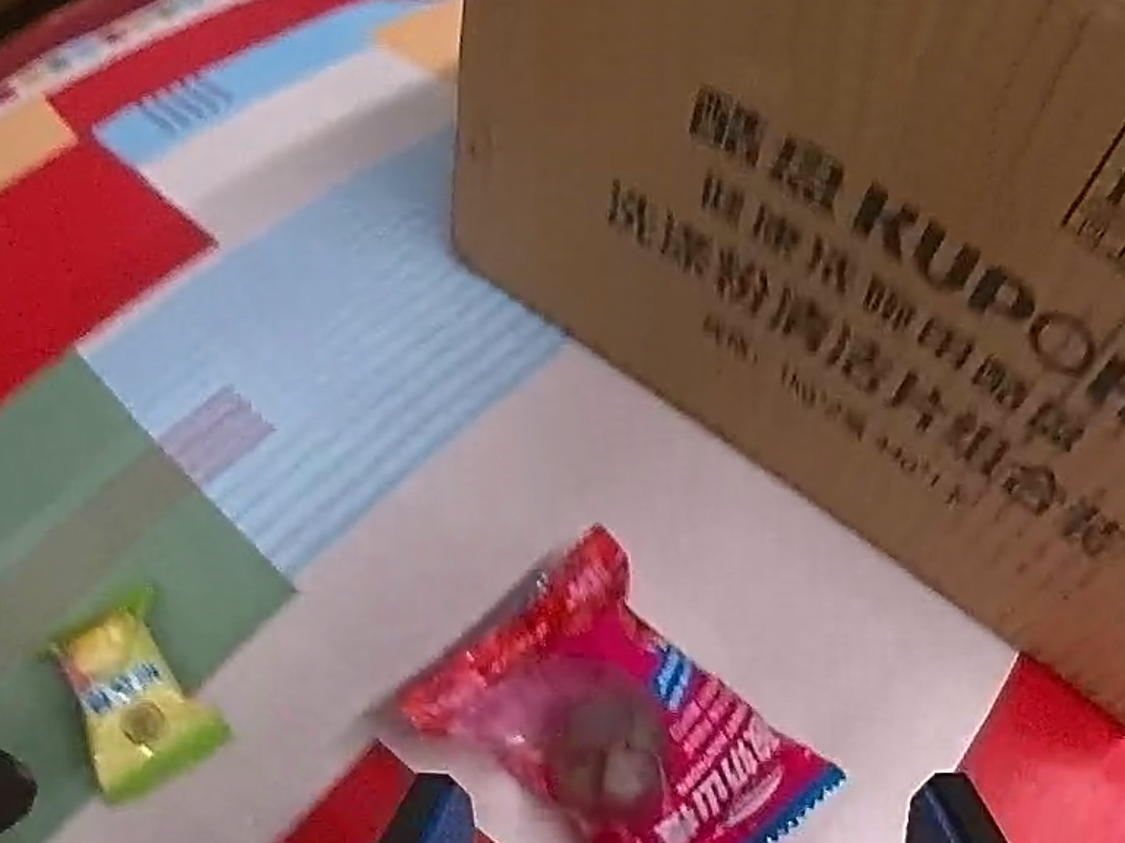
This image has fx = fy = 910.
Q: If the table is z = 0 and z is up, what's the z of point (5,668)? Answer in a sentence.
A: Relative to the table, the height of point (5,668) is 0.0 inches.
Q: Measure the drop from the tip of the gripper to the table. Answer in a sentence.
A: To bring its tips level with the table, the hand must descend 2.2 inches.
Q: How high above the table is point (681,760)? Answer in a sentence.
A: Point (681,760) is 1.0 inches above the table.
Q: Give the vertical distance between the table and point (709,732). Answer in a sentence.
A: Point (709,732) is 1.0 inches above the table.
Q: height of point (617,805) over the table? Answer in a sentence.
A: Point (617,805) is 0.7 inches above the table.
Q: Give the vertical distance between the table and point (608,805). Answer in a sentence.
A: Point (608,805) is 0.7 inches above the table.
